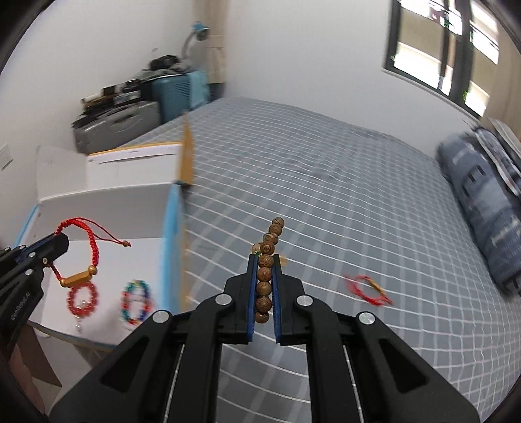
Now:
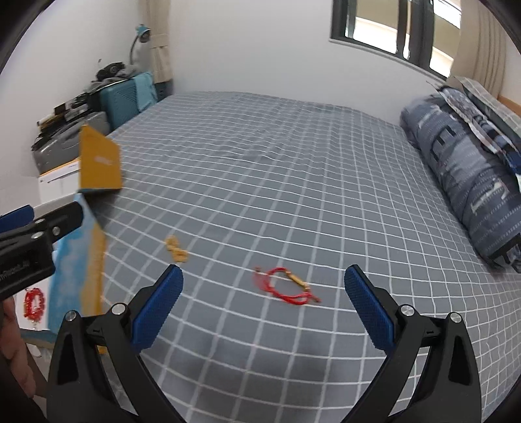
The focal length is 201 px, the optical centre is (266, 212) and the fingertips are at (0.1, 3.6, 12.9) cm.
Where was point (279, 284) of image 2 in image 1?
[365, 289]
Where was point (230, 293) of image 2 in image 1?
[331, 295]
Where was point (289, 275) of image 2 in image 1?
[372, 283]
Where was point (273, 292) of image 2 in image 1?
[361, 295]
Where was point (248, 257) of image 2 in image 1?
[338, 266]
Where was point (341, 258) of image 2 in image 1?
[401, 272]
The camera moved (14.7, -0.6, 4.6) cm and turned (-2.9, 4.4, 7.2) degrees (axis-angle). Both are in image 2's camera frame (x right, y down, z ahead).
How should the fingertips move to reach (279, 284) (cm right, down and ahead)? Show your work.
In image 1: (365, 289)
Lens distortion: too large to triangulate
Estimated depth ≈ 28.4 cm
Right of the camera ≈ 2.0 cm
Down from the camera ≈ 10.7 cm
From the fingertips = (right, down, depth) - fingertips = (2.0, 10.7, 28.4) - (0.1, 3.6, 12.9) = (1.9, 7.1, 15.5) cm
Between the fingers? no
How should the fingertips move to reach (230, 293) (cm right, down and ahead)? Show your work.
In image 1: (331, 295)
Lens distortion: too large to triangulate
Estimated depth ≈ 26.5 cm
Right of the camera ≈ -5.1 cm
Down from the camera ≈ 11.6 cm
From the fingertips = (right, down, depth) - fingertips = (-5.1, 11.6, 26.5) - (0.1, 3.6, 12.9) = (-5.2, 8.0, 13.6) cm
Between the fingers? no
